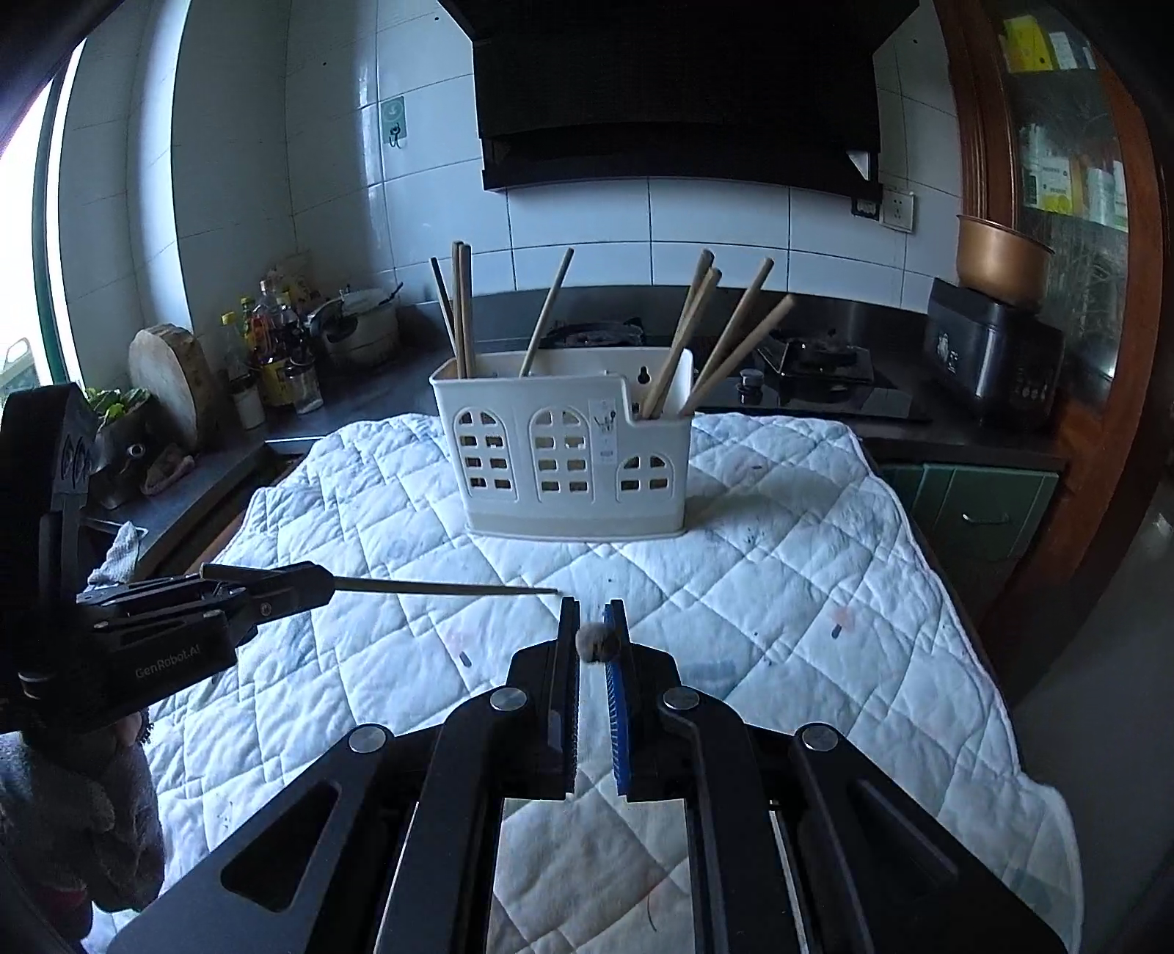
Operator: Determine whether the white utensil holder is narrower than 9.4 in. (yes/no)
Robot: Yes
